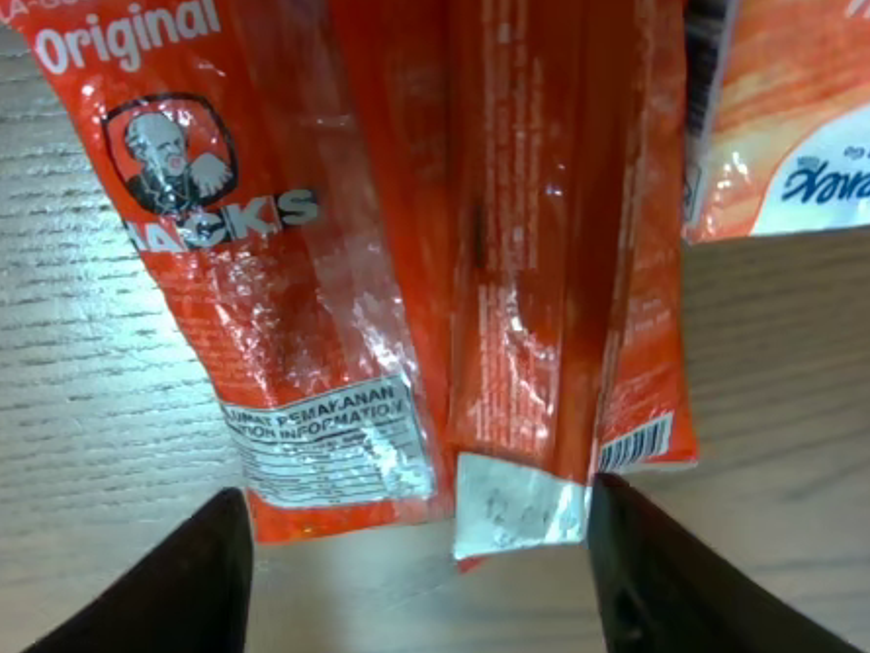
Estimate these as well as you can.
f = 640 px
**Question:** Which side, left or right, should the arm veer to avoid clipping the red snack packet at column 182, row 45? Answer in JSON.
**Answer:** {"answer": "right"}

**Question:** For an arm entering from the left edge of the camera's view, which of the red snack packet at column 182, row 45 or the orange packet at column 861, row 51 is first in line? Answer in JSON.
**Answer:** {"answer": "the red snack packet"}

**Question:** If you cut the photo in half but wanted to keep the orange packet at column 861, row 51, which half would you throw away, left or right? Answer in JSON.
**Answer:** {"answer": "left"}

